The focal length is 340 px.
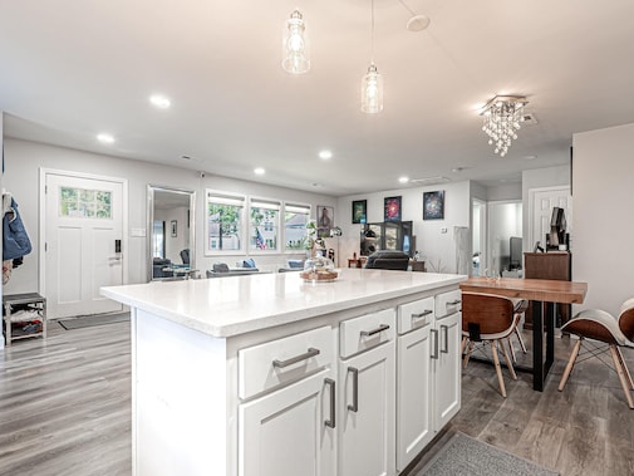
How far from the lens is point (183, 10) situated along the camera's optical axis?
1965mm

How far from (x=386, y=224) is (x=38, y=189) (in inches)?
252

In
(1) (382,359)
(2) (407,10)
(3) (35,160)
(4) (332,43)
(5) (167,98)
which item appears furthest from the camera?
(3) (35,160)

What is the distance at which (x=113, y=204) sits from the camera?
5.36m

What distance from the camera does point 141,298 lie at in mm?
1163

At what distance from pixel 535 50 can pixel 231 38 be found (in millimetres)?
2039

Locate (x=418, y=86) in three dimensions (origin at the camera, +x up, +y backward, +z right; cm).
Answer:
(128, -283, 86)

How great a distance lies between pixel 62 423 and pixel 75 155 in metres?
4.25

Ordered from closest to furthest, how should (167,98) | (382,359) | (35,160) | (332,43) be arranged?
1. (382,359)
2. (332,43)
3. (167,98)
4. (35,160)

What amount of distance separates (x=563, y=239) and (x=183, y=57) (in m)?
4.80

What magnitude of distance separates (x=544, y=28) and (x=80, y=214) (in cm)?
582

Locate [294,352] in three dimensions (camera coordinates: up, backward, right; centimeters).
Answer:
(-33, -96, -6)

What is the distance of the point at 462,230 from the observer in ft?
23.0

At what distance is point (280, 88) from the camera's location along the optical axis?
292cm

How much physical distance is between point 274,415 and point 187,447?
0.88ft

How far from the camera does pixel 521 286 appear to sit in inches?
100

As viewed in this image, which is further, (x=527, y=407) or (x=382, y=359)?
(x=527, y=407)

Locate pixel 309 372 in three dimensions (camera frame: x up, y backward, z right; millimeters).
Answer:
(-413, -1019, -21)

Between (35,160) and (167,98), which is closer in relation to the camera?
(167,98)

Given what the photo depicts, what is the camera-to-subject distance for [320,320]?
1082mm

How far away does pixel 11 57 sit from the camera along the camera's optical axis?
8.21ft

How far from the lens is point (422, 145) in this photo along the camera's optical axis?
457cm

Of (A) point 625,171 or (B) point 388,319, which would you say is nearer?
(B) point 388,319
